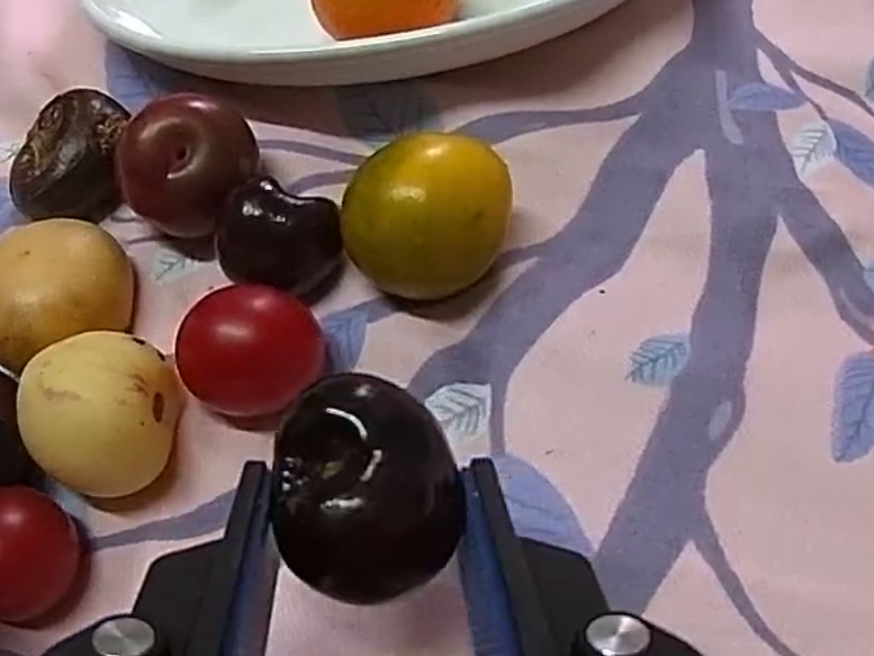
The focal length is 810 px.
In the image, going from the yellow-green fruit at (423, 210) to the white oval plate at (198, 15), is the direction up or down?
up
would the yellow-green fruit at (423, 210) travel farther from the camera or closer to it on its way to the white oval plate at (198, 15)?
farther
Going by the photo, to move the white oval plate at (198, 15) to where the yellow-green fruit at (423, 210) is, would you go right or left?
right
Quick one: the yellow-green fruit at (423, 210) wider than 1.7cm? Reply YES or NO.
YES
